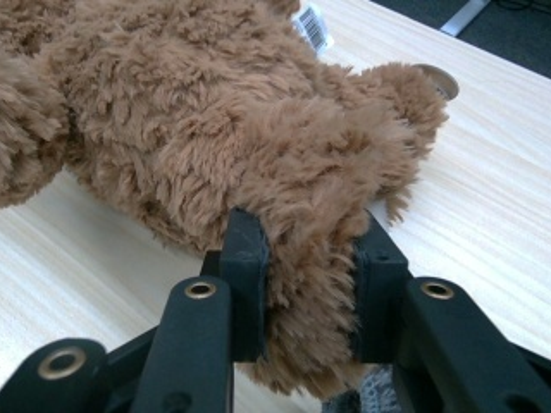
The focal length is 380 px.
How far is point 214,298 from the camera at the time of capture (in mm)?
70

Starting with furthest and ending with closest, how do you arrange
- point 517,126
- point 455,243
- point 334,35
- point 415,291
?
1. point 334,35
2. point 517,126
3. point 455,243
4. point 415,291

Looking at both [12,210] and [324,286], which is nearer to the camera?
[324,286]

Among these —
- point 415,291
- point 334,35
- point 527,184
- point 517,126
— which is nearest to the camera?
point 415,291

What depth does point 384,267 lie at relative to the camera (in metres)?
0.080

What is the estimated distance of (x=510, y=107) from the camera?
1.070 ft

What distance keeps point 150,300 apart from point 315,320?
14.0 cm

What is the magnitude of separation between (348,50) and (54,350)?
0.345 metres

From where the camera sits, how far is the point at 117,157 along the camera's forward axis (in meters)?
0.146

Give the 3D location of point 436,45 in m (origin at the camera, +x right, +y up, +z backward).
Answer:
(0.155, 0.156, -0.365)

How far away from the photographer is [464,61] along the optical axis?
0.355m

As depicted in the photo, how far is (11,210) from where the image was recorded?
219mm

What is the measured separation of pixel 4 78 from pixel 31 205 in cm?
12.1

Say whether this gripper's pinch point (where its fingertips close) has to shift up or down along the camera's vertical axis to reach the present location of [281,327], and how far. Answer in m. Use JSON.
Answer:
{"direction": "down", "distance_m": 0.022}

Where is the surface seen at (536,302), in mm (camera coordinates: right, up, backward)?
(156, -57, -228)

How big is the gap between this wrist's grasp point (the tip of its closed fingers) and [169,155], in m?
0.047

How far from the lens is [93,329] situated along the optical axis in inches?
7.42

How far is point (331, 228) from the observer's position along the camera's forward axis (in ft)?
0.286

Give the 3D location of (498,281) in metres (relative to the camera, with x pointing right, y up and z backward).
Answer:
(0.136, -0.046, -0.232)

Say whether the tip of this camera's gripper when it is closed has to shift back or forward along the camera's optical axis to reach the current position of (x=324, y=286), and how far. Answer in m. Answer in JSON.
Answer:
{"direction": "back", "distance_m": 0.029}

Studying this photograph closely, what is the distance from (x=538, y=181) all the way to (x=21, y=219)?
35.3 centimetres

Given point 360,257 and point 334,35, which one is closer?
point 360,257

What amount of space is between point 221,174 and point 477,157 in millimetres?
248

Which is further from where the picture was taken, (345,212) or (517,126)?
(517,126)

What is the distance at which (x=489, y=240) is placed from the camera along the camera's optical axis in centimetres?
24.8

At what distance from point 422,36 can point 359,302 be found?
0.366 m

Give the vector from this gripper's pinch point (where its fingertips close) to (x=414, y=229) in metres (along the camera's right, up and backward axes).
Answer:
(0.084, -0.009, -0.133)
